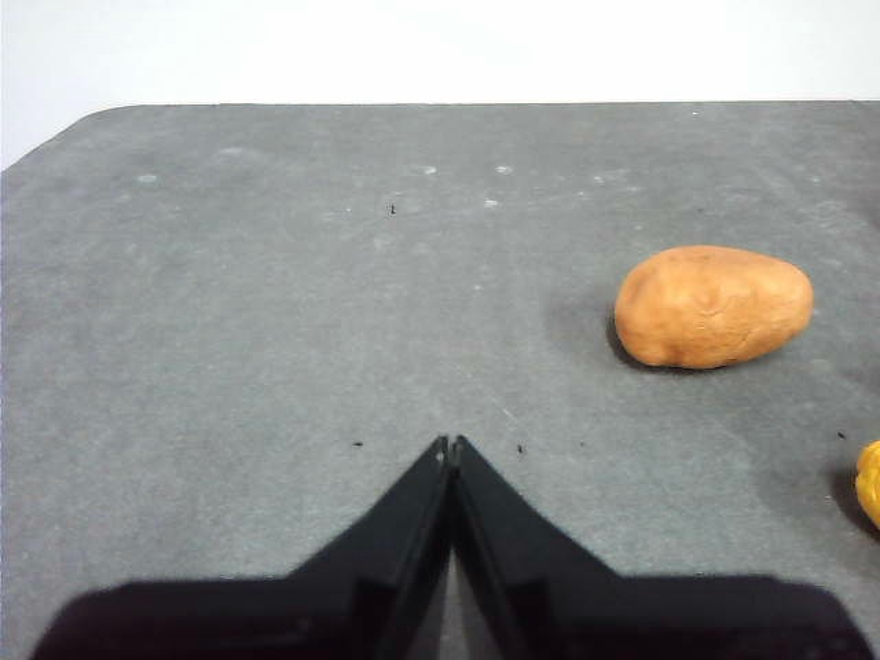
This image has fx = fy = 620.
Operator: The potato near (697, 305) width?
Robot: 6.0 centimeters
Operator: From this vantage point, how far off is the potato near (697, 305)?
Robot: 28.8 centimeters
